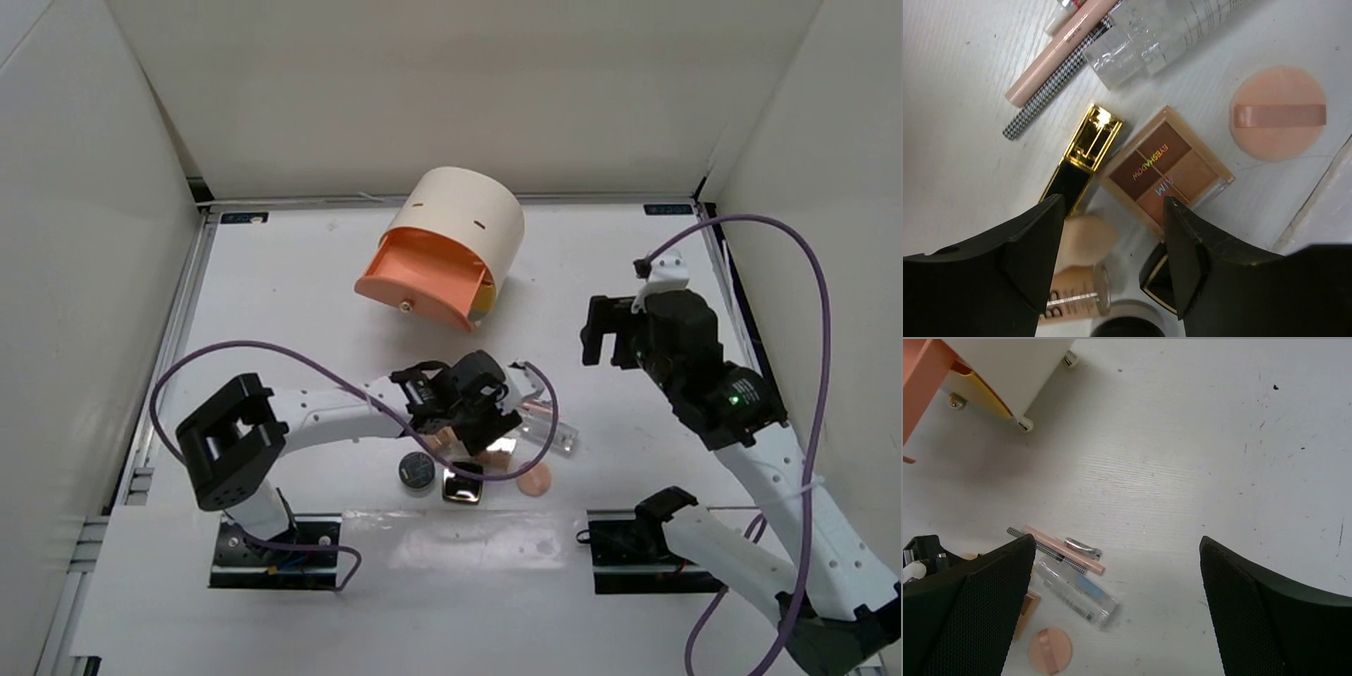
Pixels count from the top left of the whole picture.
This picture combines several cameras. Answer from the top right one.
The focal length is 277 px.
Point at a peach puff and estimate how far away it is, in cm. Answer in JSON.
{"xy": [1278, 112], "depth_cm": 16.9}
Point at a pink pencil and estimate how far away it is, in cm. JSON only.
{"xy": [1060, 52], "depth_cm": 17.2}
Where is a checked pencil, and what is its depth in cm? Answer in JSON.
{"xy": [1054, 80], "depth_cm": 17.7}
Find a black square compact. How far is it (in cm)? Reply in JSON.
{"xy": [1156, 277], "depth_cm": 19.1}
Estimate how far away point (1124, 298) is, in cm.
21.6
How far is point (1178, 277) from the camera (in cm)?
10.6
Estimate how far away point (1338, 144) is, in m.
0.182
